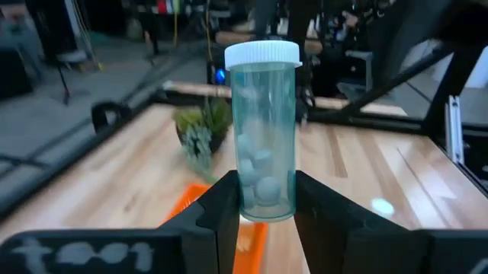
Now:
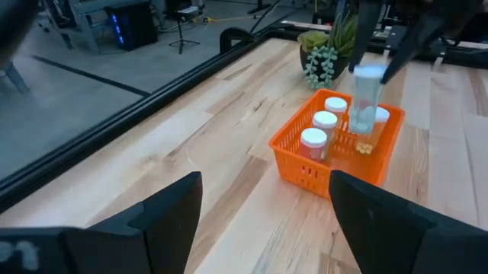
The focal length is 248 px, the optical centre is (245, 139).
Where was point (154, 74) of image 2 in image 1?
[29, 134]
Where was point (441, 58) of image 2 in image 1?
[305, 120]
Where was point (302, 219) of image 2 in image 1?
out of view
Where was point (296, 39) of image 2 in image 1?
[179, 106]
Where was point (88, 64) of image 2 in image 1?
out of view
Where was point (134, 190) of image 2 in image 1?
out of view
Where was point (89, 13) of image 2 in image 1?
out of view
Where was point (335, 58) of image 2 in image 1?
[210, 139]
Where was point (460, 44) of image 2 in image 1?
[317, 104]
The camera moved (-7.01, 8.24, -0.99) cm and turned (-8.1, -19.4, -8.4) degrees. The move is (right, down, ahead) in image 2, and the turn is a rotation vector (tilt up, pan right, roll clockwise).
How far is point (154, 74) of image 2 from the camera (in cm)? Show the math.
Same point in image 1: (29, 134)
Lens distortion: small
Without the rotation = (29, 134) rotated by (8.1, 19.4, 8.4) degrees = (149, 82)
Shift in y = 82 - 74 = 8 px, too small to triangulate
Depth ≈ 259.7 cm
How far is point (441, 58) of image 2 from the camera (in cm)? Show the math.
Same point in image 1: (305, 120)
Lens distortion: small
Without the rotation = (305, 120) rotated by (8.1, 19.4, 8.4) degrees = (414, 96)
Shift in y = 96 - 58 = 38 px
Pixels from centre = 96 - 139 = -43 px
Depth = (focal length × move down - pixels from centre × move ahead) / shift = (248 × 8.24 - (-43) × (-0.99)) / 38 = (2043.52 - 42.57) / 38 = 2000.95 / 38 = 52.7 cm
